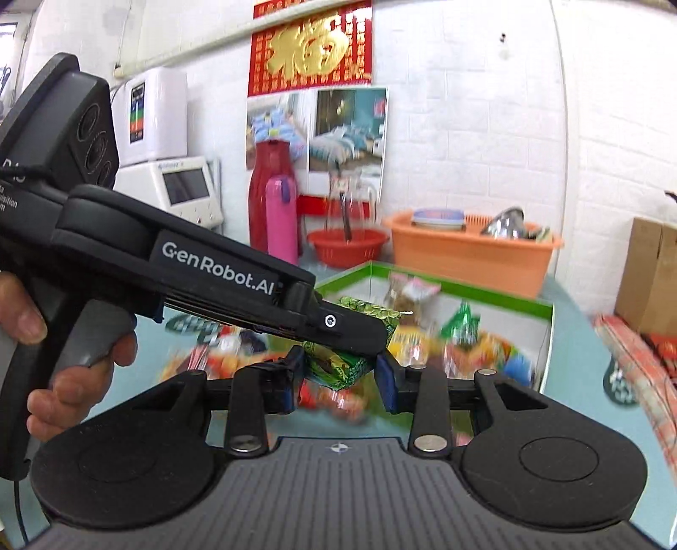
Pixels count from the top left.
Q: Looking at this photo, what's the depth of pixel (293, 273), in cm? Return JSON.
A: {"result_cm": 8.0}
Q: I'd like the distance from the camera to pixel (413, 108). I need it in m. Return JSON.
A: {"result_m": 0.644}
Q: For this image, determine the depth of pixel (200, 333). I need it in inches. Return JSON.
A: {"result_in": 15.9}
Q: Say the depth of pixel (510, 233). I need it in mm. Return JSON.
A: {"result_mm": 445}
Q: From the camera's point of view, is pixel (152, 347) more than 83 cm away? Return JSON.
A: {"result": false}
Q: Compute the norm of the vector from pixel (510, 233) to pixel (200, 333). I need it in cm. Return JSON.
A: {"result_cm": 48.7}
